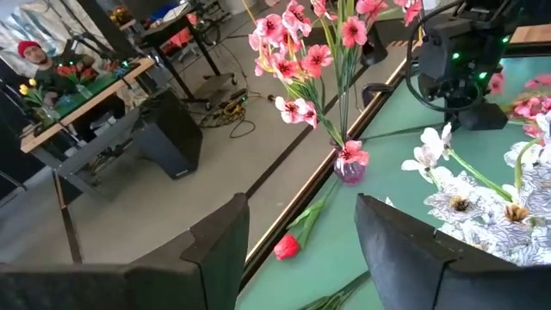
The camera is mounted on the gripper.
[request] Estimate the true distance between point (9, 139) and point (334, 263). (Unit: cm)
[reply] Estimated: 473.8 cm.
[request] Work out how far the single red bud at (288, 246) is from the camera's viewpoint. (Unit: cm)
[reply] I'd say 49.3 cm.
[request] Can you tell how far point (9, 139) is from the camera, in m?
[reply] That's 3.567 m.
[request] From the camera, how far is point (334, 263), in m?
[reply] Approximately 0.466 m.
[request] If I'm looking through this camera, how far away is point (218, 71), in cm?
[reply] Roughly 361.1 cm from the viewpoint.
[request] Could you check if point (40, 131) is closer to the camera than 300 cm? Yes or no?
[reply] Yes
